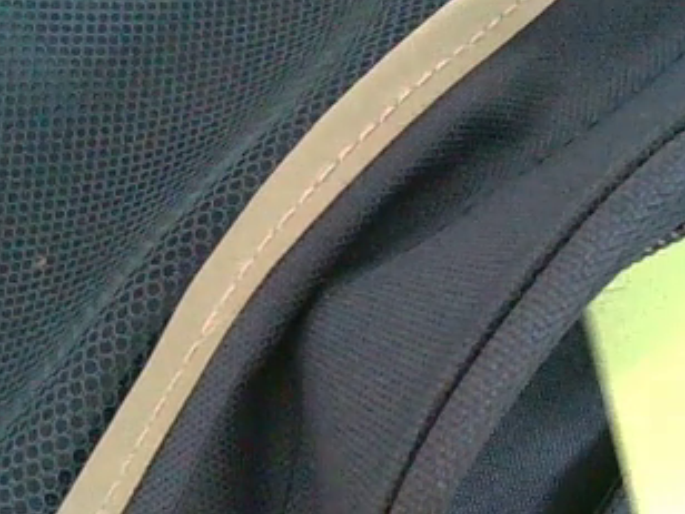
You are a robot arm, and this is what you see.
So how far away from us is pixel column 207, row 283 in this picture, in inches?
4.7 inches.
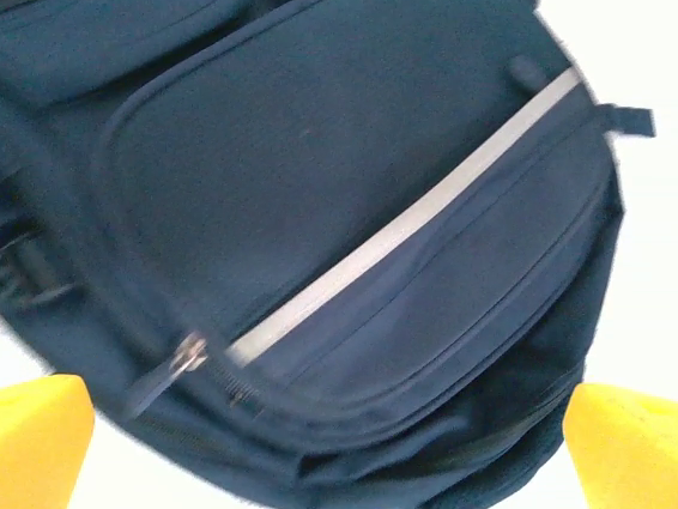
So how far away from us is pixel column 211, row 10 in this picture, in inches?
7.7 inches.
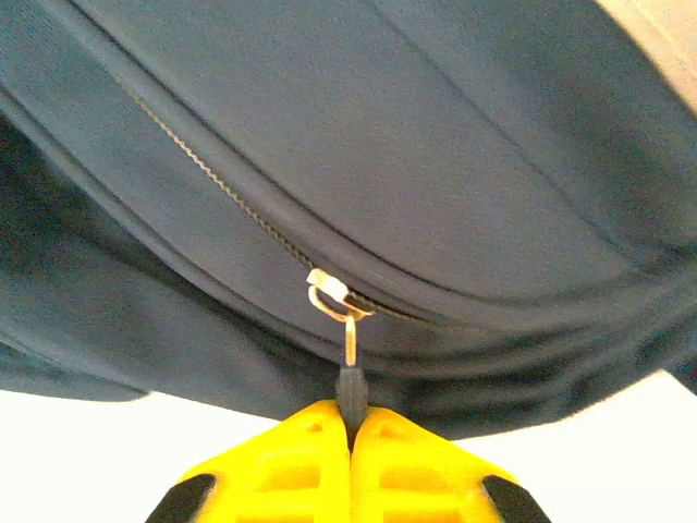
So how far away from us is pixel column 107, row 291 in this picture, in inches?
4.5 inches.
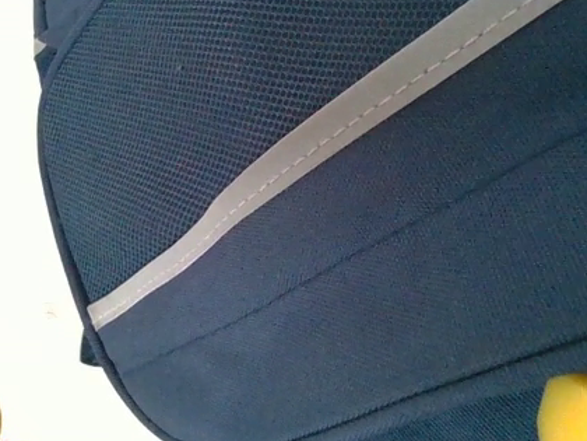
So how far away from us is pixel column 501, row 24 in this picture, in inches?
3.9 inches.
